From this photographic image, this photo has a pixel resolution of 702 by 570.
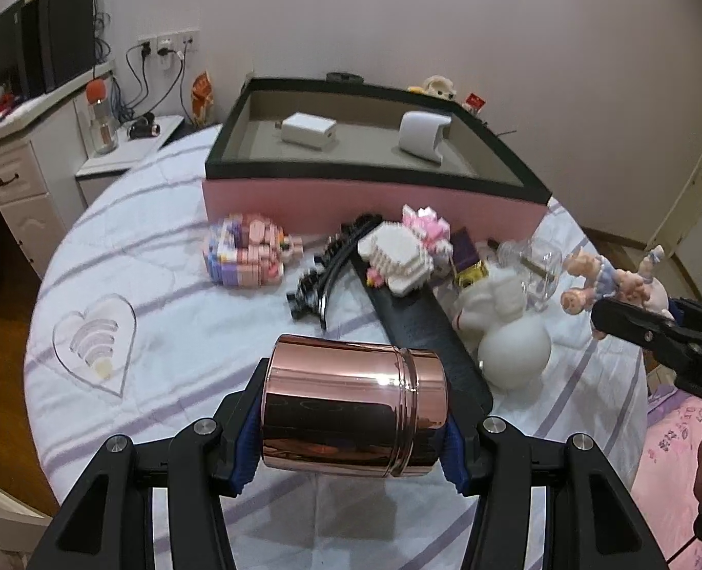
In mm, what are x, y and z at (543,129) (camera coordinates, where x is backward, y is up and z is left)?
(-1191, 752, -939)

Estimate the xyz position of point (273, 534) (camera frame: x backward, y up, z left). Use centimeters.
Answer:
(-10.4, -11.0, 3.4)

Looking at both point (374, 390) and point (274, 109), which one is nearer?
point (374, 390)

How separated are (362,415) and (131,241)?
0.703 feet

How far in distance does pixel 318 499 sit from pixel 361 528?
0.03 metres

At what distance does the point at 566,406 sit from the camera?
0.543 feet

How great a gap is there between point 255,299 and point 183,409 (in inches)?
3.11

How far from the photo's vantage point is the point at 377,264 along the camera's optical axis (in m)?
0.19

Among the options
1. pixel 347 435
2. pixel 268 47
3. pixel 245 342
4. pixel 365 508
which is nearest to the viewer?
pixel 347 435

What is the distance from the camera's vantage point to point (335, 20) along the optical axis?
812mm

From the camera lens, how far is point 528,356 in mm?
154

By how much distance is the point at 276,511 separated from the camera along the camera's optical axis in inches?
4.39

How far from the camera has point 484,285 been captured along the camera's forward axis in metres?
0.16

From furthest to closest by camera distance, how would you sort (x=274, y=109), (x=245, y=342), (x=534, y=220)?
(x=274, y=109), (x=534, y=220), (x=245, y=342)

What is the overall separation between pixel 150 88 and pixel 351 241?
1.23m

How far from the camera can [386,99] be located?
37.0 cm

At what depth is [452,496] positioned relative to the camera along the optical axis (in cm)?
12.6

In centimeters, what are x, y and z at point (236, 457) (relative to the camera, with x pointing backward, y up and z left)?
(-6.7, -4.3, 2.8)

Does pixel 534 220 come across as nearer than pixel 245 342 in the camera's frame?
No

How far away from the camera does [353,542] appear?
107 millimetres

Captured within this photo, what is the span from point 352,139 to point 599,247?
233.9cm

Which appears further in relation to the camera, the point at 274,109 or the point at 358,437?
the point at 274,109

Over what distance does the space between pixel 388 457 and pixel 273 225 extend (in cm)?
16.1
